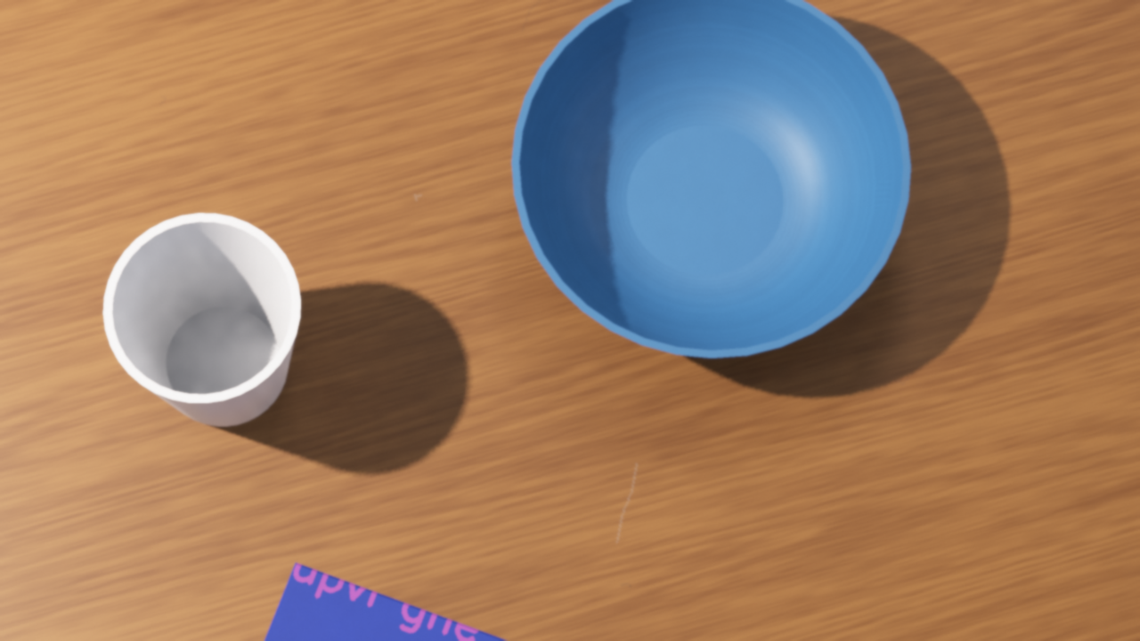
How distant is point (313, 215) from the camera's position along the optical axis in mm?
1282

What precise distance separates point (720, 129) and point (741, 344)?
104 mm

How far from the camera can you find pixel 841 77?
1.265m

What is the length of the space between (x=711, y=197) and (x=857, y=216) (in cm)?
6.2

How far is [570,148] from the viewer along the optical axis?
127.1 centimetres

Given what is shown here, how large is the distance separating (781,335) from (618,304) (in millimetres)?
68

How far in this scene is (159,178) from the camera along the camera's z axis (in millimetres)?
1286

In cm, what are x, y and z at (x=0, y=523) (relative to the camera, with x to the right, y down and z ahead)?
(-22.5, 8.0, 124.8)

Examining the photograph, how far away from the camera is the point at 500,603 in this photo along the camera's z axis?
1242 mm

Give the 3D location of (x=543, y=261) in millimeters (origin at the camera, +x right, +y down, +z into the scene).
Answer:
(-10, -23, 1226)

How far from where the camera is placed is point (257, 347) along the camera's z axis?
1263 millimetres

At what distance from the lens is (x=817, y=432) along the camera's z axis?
1261 millimetres

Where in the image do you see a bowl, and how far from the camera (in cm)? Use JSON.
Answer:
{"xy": [711, 172], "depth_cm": 128.5}

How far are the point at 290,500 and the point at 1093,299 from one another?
332 mm

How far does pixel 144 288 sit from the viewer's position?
1214mm
